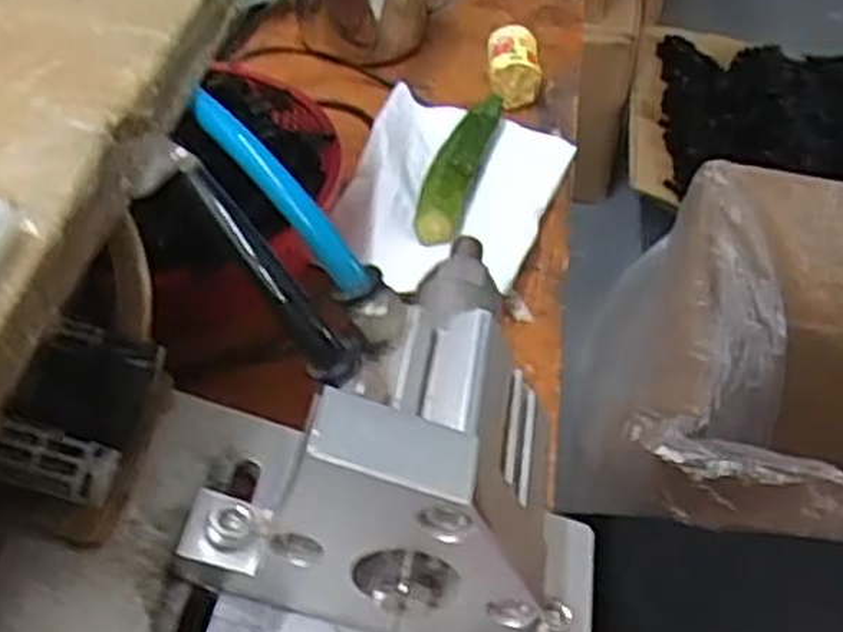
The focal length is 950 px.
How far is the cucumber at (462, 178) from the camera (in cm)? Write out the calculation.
Endpoints: (490, 94), (431, 246)
Real size ≈ 7.4 cm
Size in the image = √((490 − 431)² + (246 − 94)²) = 163 px
Depth = focal length × real size / size in the image = 950 × 7.4 / 163 = 43.1 cm
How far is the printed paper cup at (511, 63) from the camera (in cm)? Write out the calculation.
Endpoints: (506, 24), (521, 110)
Real size ≈ 4.3 cm
Size in the image = √((521 − 506)² + (110 − 24)²) = 87 px
Depth = focal length × real size / size in the image = 950 × 4.3 / 87 = 47.0 cm
